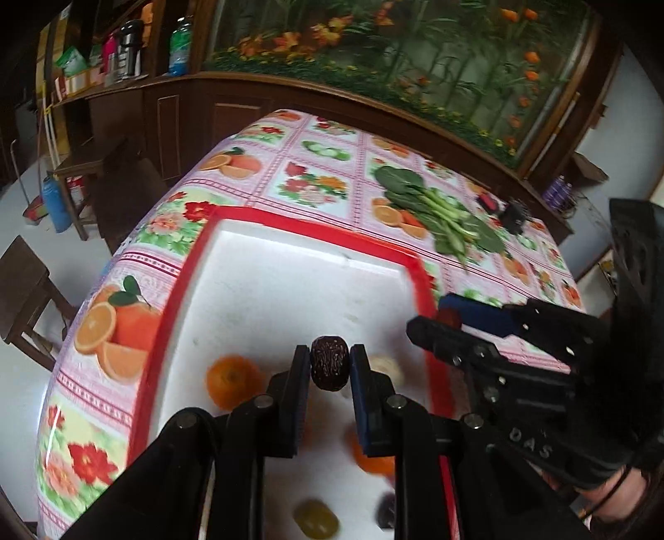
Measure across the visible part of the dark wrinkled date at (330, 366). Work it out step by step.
Real size ≈ 2.6 cm
Endpoints: (330, 336), (330, 391)
Size in the image = 391 - 336 = 55 px
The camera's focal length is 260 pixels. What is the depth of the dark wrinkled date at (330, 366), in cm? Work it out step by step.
Distance from the camera = focal length × real size / size in the image = 260 × 2.6 / 55 = 12.3 cm
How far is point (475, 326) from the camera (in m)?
0.146
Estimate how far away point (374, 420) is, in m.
0.069
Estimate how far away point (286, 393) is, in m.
0.079
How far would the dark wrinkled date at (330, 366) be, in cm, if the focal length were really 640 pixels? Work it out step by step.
Distance from the camera = focal length × real size / size in the image = 640 × 2.6 / 55 = 30.3 cm
